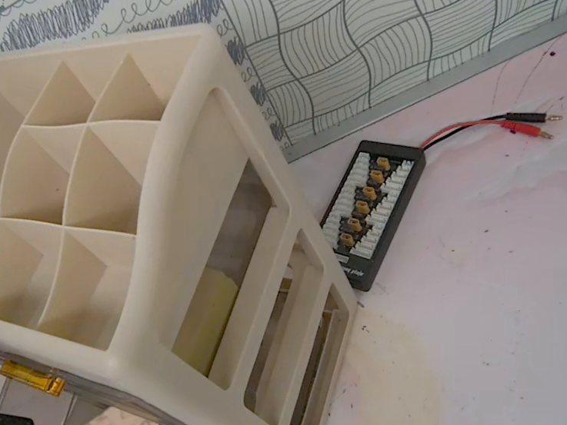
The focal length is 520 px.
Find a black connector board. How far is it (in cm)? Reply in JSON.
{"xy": [383, 171], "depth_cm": 50.6}
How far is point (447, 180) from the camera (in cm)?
48.9
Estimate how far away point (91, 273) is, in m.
0.265
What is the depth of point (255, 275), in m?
0.313
